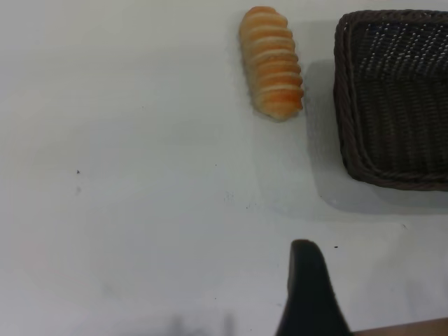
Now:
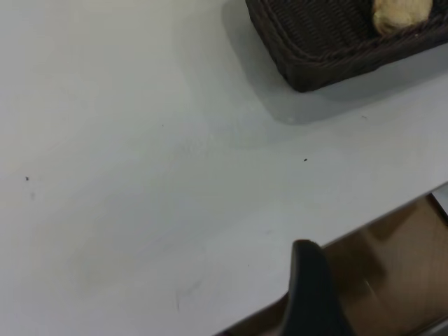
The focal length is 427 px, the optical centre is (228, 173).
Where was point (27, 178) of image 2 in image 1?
[78, 172]
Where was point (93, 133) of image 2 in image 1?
[150, 149]
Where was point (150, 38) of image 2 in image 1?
[233, 73]
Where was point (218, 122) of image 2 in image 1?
[267, 181]
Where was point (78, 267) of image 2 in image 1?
[97, 274]
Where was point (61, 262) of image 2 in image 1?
[84, 263]
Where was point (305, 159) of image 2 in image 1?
[335, 247]
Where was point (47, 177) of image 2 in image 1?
[97, 177]
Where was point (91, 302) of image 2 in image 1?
[98, 310]
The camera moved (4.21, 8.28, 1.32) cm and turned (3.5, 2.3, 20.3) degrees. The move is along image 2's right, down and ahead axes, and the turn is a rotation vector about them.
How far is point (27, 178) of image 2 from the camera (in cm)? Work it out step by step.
In image 1: (78, 172)
Lens distortion: small
Corrected for the turn = (78, 172) rotated by (-3.5, -2.3, -20.3) degrees = (72, 254)
Parallax in y = 254 − 178 = 76 px
Pixels from centre = 254 − 173 = 81 px
Depth = (focal length × move down − pixels from centre × move ahead) ÷ parallax = (427 × 8.28 − 81 × 1.32) ÷ 76 = (3535.56 − 106.92) ÷ 76 = 3428.64 ÷ 76 = 45.1 cm
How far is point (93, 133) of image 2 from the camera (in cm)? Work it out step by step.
In image 1: (150, 149)
Lens distortion: small
Corrected for the turn = (150, 149) rotated by (-3.5, -2.3, -20.3) degrees = (134, 206)
Parallax in y = 206 − 133 = 73 px
Pixels from centre = 206 − 173 = 33 px
Depth = (focal length × move down − pixels from centre × move ahead) ÷ parallax = (427 × 8.28 − 33 × 1.32) ÷ 73 = (3535.56 − 43.56) ÷ 73 = 3492 ÷ 73 = 47.8 cm
